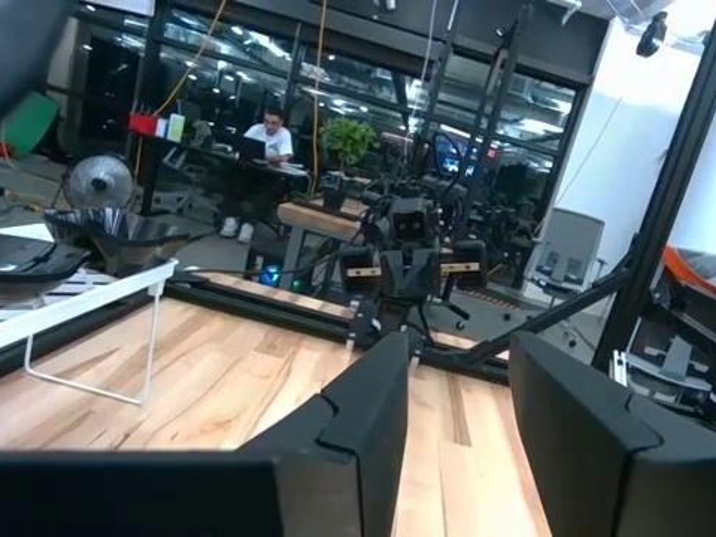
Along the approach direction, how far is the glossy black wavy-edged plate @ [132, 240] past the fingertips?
That'd be 29.7 centimetres.

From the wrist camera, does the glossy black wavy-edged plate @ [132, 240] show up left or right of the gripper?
From what I can see, left.

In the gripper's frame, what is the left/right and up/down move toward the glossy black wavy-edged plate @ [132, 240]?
The gripper should go 25.5 centimetres to the left and 5.8 centimetres down.

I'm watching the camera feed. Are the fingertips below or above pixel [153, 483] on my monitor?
The fingertips appear above pixel [153, 483] in the photo.

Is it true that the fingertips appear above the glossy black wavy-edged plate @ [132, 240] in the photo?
No.

